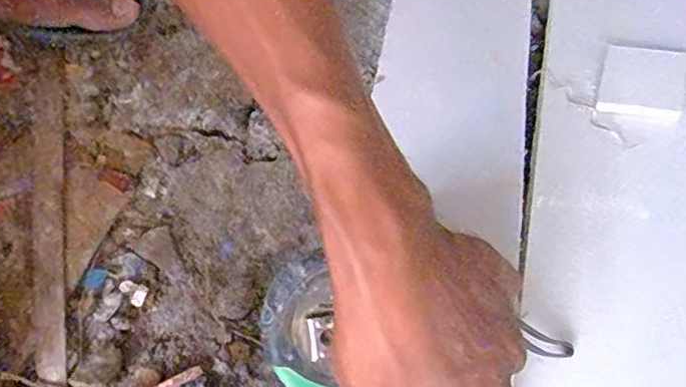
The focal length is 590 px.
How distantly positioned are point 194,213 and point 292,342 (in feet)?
0.590

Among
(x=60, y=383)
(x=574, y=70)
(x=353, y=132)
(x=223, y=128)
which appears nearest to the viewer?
(x=353, y=132)

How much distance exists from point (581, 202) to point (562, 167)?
25 mm

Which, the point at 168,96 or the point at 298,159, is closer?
the point at 298,159

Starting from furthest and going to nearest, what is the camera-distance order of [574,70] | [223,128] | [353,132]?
[223,128]
[574,70]
[353,132]

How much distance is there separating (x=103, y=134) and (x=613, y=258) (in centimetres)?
35.3

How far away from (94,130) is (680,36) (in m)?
0.415

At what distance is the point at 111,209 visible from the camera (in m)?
0.410

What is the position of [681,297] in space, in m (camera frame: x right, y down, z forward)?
(0.180, 0.055, 0.310)

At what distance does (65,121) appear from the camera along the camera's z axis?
1.478 ft

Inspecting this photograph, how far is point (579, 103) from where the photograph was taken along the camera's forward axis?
14.94 inches

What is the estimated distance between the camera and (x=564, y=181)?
0.350m

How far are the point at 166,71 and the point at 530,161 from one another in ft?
0.928

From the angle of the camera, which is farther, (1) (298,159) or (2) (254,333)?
(2) (254,333)

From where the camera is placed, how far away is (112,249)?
39.7 centimetres

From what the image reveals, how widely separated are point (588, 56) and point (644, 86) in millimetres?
46

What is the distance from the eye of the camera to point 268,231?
40.2 cm

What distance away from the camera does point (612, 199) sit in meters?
0.343

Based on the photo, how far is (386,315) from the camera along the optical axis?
0.684ft

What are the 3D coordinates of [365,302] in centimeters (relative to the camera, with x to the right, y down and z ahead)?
(0.8, 3.8, 20.8)

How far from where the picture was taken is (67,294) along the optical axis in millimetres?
381

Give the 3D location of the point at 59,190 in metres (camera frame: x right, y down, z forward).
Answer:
(-0.196, -0.002, 0.417)

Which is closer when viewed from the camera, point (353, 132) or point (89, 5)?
point (353, 132)
